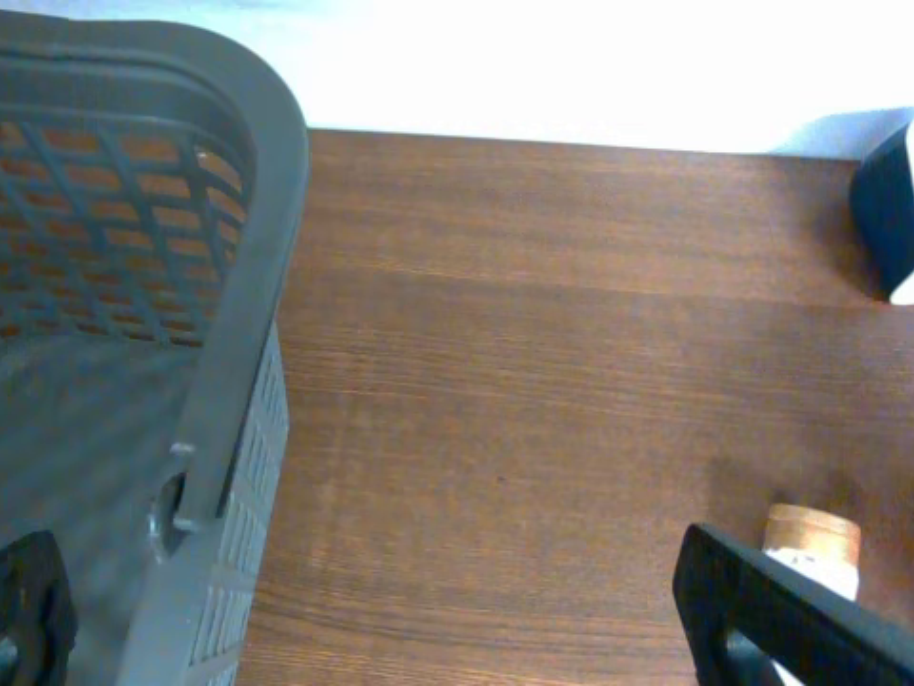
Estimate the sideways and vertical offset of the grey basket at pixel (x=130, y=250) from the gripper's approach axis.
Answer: left: 137 mm, down: 33 mm
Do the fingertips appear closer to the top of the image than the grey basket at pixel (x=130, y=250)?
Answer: no
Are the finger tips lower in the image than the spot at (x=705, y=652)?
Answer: no
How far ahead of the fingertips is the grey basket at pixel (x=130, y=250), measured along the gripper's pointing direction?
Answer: 263 mm
